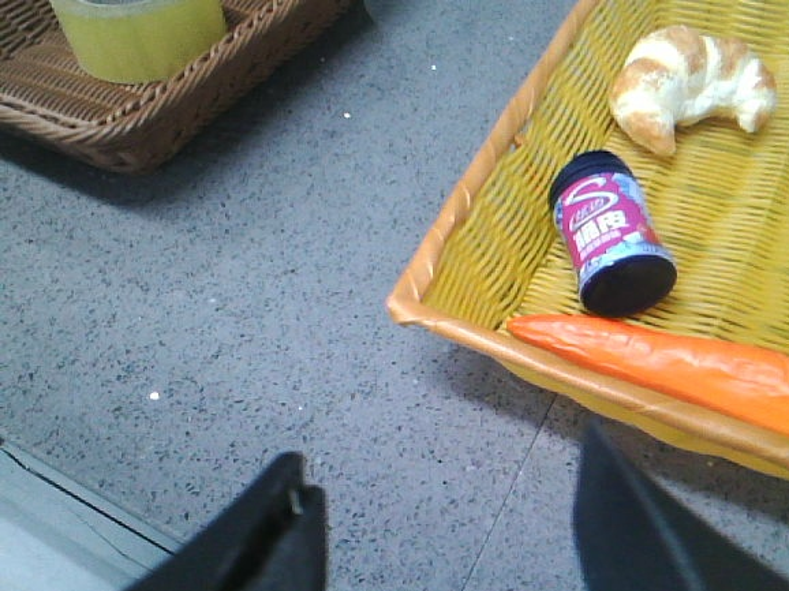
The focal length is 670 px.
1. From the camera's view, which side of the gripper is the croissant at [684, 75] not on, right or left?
left
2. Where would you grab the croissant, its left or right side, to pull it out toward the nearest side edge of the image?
right
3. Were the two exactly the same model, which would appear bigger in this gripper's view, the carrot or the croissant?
the carrot
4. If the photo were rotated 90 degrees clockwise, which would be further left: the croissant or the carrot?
the carrot
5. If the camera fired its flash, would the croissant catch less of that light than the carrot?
yes
